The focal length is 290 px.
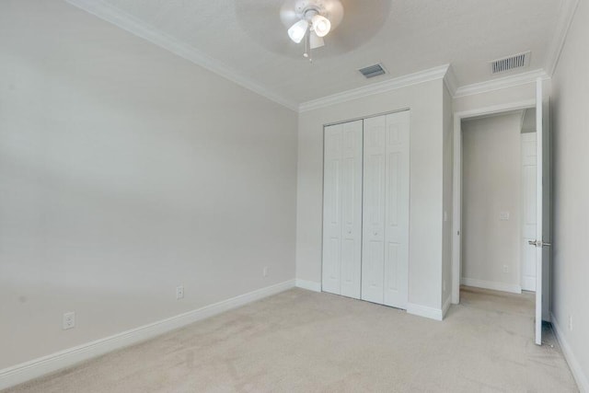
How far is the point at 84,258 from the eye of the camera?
2223 millimetres

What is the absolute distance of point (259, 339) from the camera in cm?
262

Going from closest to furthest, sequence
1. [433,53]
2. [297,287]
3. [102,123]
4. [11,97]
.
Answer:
[11,97], [102,123], [433,53], [297,287]

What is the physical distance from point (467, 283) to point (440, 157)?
8.21ft

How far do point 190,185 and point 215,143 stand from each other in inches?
22.5

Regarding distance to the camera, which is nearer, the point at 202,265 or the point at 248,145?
the point at 202,265

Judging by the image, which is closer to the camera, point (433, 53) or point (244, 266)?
point (433, 53)

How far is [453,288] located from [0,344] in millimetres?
4256

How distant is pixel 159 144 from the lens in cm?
271

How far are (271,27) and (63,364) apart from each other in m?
3.00

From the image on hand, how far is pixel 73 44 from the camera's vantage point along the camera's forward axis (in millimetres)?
2184

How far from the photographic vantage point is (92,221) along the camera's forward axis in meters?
2.27

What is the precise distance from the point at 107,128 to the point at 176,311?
5.78 feet

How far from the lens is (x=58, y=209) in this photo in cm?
210

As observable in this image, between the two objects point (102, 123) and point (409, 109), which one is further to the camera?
point (409, 109)

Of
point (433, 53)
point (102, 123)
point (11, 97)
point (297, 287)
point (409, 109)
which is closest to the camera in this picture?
point (11, 97)

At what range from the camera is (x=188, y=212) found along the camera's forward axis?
2939 millimetres

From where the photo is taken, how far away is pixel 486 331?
112 inches

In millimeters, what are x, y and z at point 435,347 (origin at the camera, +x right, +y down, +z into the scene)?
(1210, 1293, 2510)

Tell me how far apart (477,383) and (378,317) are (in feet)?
3.96

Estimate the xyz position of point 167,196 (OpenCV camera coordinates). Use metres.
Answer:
(-1.20, 0.00, 2.77)

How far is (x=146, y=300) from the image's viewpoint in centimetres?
260

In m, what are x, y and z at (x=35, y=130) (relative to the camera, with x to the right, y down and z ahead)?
(-1.78, -0.45, 2.01)
